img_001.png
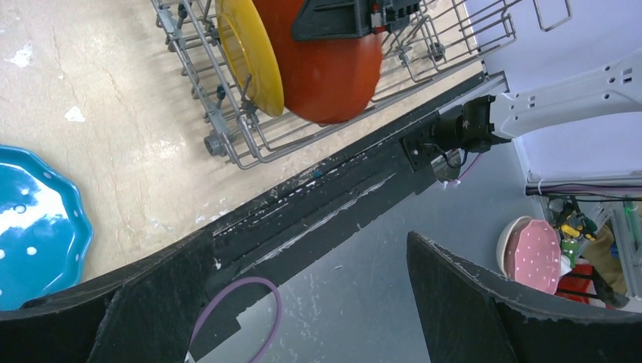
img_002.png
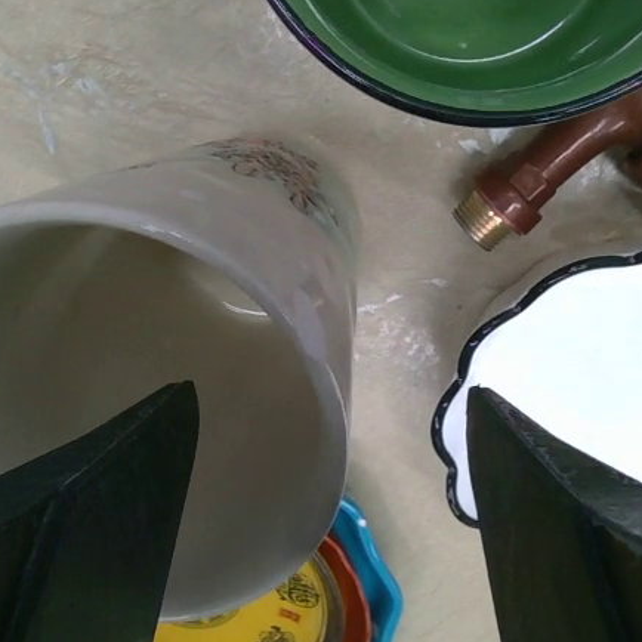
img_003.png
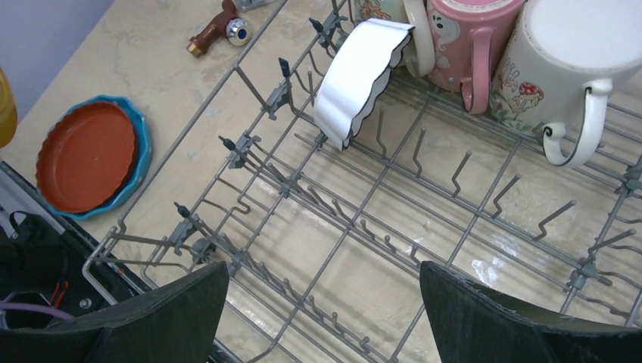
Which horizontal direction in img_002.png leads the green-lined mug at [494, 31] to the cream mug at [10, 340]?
left
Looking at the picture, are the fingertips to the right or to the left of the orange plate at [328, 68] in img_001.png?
left
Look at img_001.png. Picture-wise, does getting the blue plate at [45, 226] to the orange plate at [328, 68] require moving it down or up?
up
